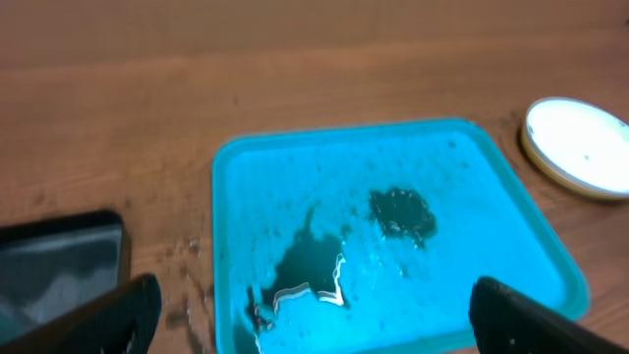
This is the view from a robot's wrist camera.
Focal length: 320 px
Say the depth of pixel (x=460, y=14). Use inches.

The depth is 25.6 inches.

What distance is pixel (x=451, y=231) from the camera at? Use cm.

That's 40.1 centimetres.

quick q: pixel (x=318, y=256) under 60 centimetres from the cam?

Yes.

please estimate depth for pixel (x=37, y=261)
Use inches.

That's 13.4 inches.

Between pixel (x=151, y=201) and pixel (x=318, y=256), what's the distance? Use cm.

About 22.0 centimetres apart.

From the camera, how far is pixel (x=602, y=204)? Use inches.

17.6 inches.

